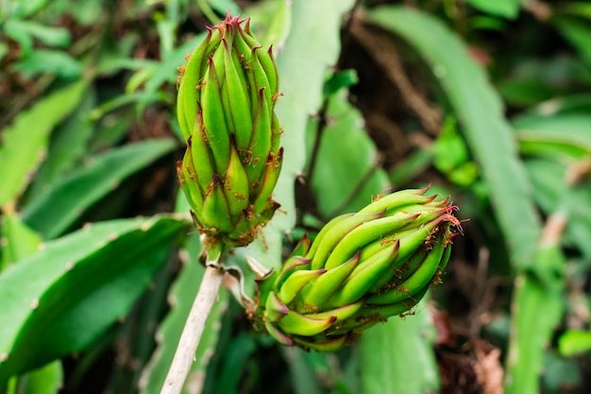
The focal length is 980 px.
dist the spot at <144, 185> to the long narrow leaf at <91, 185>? 5.0 centimeters
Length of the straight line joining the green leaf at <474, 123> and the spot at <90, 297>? 24.8 centimeters
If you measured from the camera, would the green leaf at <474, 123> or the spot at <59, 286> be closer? the spot at <59, 286>
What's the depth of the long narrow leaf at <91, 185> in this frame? 49.3 centimeters
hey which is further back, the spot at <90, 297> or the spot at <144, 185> the spot at <144, 185>
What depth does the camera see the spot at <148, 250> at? 40.8 centimeters
